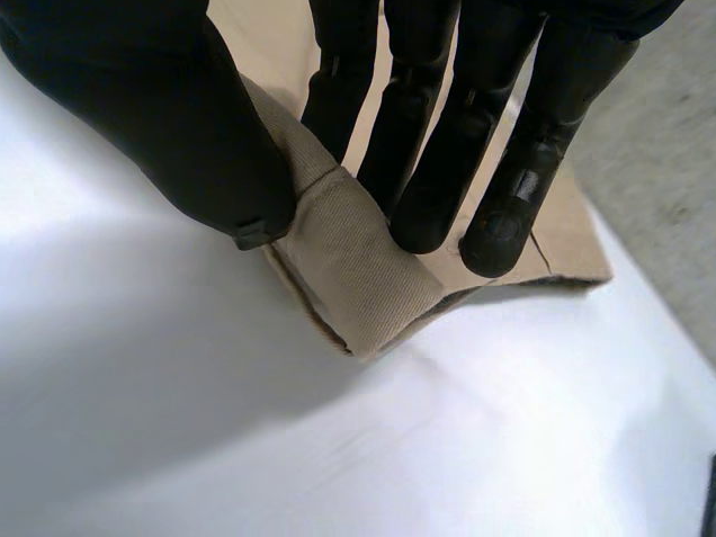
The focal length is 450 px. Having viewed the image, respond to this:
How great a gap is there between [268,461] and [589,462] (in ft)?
0.64

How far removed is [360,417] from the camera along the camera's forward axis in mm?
165

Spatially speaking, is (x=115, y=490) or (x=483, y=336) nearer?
(x=115, y=490)

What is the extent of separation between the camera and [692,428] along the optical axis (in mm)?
371

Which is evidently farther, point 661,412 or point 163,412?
point 661,412

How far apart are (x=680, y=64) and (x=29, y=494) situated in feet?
2.27

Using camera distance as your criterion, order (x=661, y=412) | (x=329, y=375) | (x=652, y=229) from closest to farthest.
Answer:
(x=329, y=375)
(x=661, y=412)
(x=652, y=229)

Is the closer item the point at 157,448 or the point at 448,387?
the point at 157,448

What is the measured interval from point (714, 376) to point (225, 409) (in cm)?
60.8

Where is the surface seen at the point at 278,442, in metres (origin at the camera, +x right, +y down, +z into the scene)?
(-0.025, 0.055, 0.140)

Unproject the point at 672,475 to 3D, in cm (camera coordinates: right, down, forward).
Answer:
(21.1, 13.9, 29.8)

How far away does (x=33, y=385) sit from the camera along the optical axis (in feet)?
0.35

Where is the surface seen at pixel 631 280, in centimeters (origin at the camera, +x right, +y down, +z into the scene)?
(31.7, 1.4, 51.4)

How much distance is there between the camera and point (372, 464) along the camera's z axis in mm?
157

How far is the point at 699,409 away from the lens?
41.1cm

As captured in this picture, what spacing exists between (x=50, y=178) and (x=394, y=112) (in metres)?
0.11

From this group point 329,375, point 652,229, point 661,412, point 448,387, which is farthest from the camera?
point 652,229

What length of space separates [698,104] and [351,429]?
1.958ft

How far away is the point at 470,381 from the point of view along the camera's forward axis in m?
0.22

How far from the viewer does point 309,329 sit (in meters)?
0.17

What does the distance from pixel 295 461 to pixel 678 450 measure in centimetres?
32.5

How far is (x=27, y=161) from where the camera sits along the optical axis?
0.445 ft

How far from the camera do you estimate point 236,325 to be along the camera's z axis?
0.500 feet
